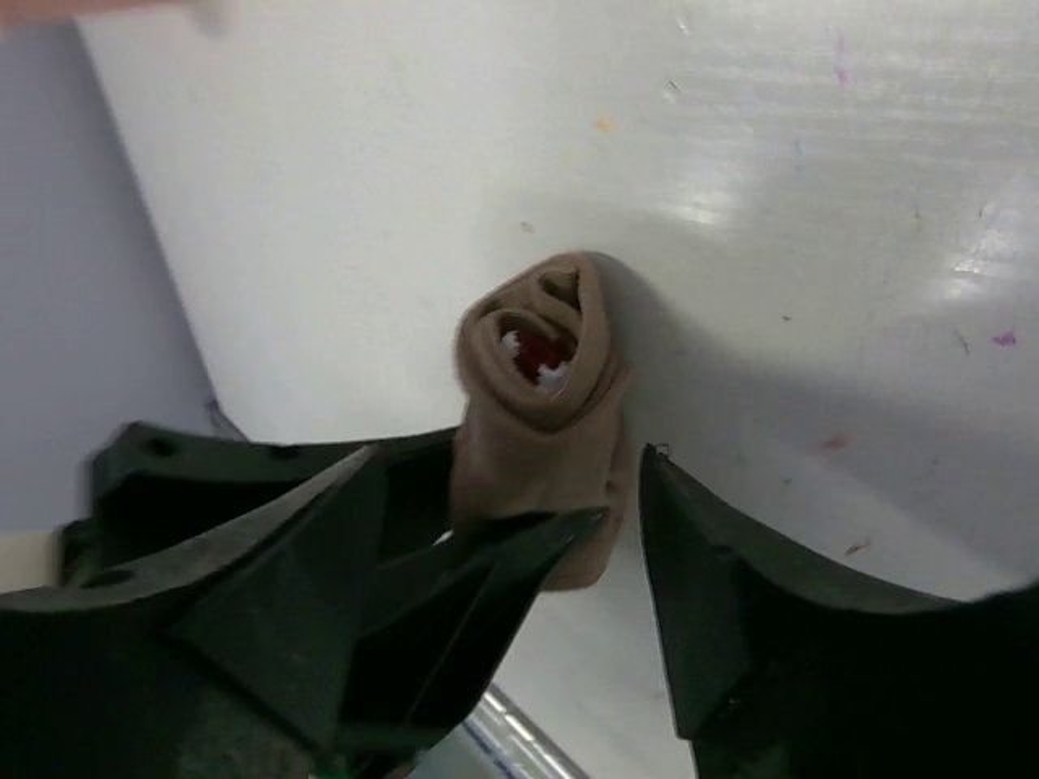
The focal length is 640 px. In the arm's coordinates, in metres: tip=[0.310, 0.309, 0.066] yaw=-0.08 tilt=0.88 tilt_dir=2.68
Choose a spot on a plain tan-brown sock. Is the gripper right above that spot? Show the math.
Plain tan-brown sock: at (536, 450)
Where the gripper would land: (528, 454)
Error right in the picture ≈ 0.001 m
Error up in the picture ≈ 0.001 m
Picture right, in the arm's axes = (cos(yaw), sin(yaw)) = (cos(-0.08), sin(-0.08)) = (0.997, -0.080)
Picture up, in the arm's axes = (-sin(yaw), cos(yaw)) = (0.080, 0.997)
Move = error right × picture right + error up × picture up = 0.001 × (0.997, -0.080) + 0.001 × (0.080, 0.997) = (0.001, 0.001) m
Goal = tip + move = (0.310, 0.309) + (0.001, 0.001) = (0.311, 0.310) m
Length of the move = √(0.001² + 0.001²) = 0.001 m
Lined up (within 0.02 m)? 0.001 < 0.02, so yes
